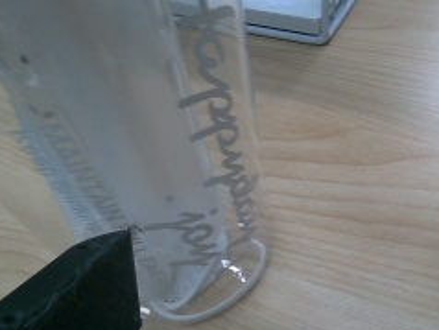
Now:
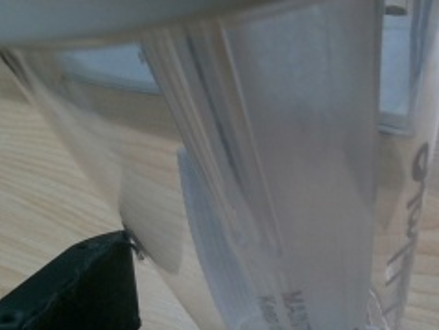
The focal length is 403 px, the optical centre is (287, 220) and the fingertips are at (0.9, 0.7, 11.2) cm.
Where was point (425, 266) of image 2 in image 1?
[304, 172]
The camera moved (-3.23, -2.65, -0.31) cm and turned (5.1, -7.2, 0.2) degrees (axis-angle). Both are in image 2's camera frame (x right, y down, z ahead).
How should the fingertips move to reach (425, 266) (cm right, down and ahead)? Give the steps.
In image 1: (304, 172)
Lens distortion: small
With the camera's turn undone = (304, 172) rotated by (-5.1, 7.2, -0.2) degrees = (355, 208)
Shift in x = 355 − 425 = -70 px
Pixels from centre = 355 − 287 = 68 px
Depth = (focal length × move right − pixels from centre × move ahead) ÷ shift = (403 × (-3.23) − 68 × (-0.31)) ÷ (-70) = (-1301.69 − (-21.08)) ÷ (-70) = -1280.61 ÷ (-70) = 18.3 cm
Right of the camera = (x − centre x) × depth ÷ focal length = (425 − 287) × 18.3 ÷ 403 = 6.3 cm
Down from the camera = (y − centre y) × depth ÷ focal length = (266 − 220) × 18.3 ÷ 403 = 2.1 cm
Offset = (right, down, depth) − fingertips = (6.3, 2.1, 18.3) − (0.9, 0.7, 11.2) = (5.4, 1.4, 7.1) cm
Between the fingers? no
